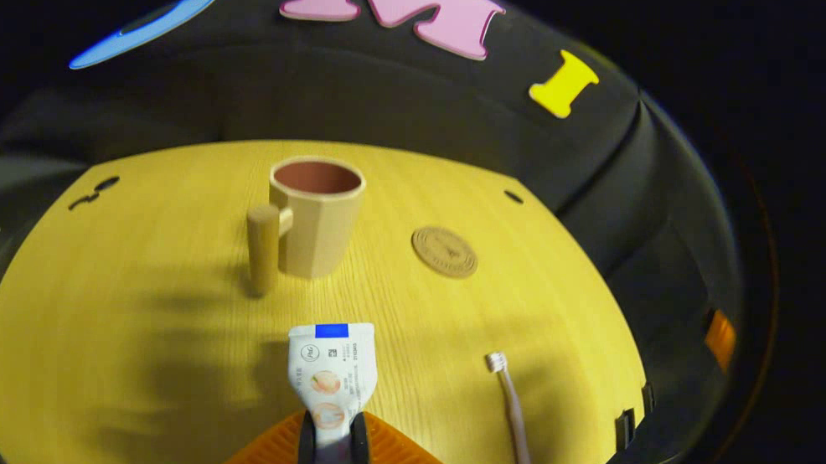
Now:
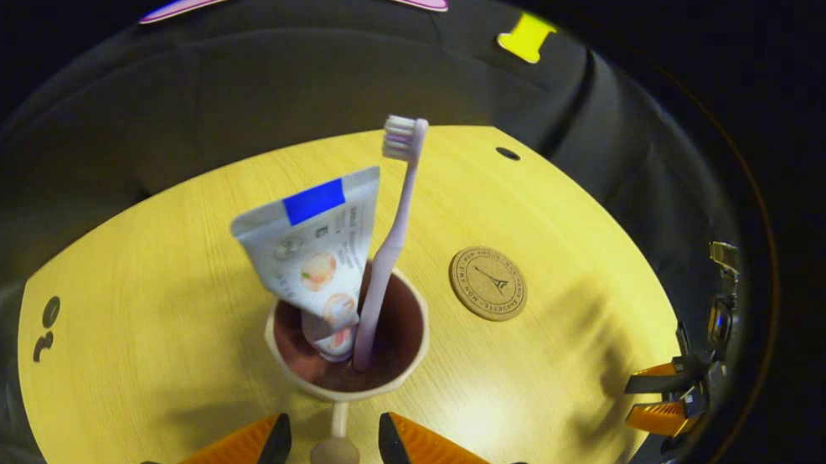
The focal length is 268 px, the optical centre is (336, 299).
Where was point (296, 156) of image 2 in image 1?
[338, 149]
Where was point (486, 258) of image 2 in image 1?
[448, 236]
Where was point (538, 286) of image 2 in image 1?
[490, 271]
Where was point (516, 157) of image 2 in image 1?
[520, 201]
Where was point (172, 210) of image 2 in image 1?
[236, 154]
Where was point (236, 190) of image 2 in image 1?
[286, 155]
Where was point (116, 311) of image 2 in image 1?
[162, 193]
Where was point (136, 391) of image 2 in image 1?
[145, 237]
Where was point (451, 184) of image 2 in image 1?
[445, 194]
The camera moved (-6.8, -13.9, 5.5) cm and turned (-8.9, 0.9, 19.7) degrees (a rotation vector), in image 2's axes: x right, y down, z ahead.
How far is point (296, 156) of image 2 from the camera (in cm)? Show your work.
In image 1: (338, 149)
Lens distortion: too large to triangulate
Depth: about 33.8 cm
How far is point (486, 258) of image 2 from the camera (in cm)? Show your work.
In image 1: (448, 236)
Lens distortion: too large to triangulate
Depth: about 26.1 cm
